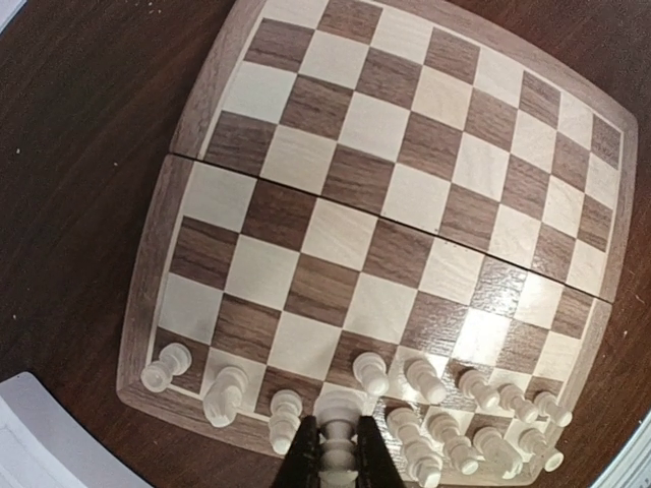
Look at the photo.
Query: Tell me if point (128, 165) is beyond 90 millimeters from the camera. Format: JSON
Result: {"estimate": true}
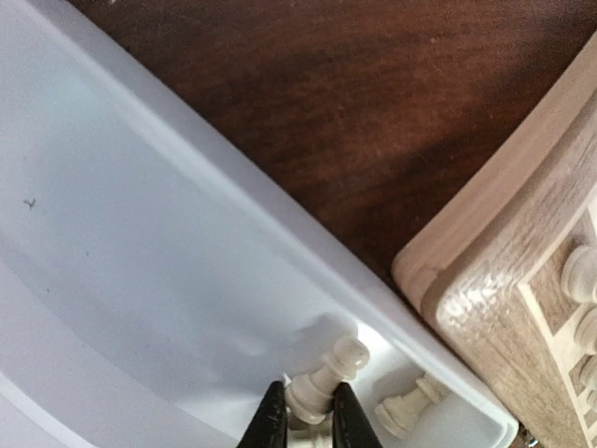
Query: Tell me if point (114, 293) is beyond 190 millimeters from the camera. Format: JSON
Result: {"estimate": false}
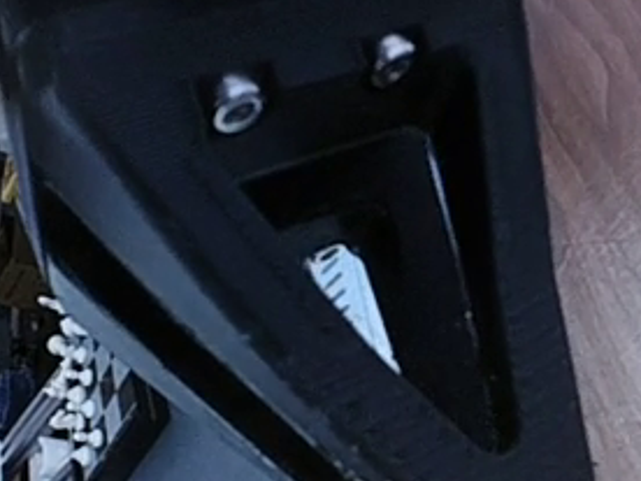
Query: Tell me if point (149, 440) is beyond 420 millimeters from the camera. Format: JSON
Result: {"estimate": true}
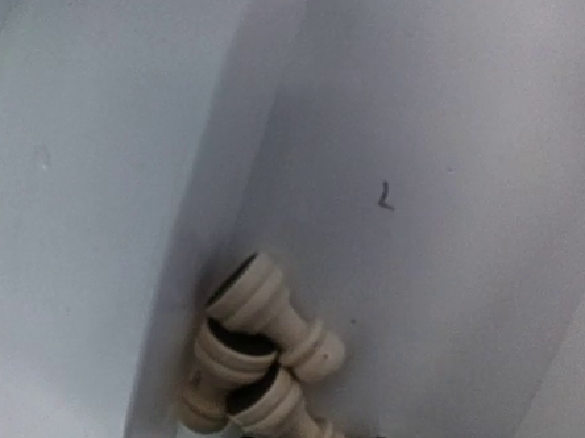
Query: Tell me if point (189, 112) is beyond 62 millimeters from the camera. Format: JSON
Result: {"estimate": true}
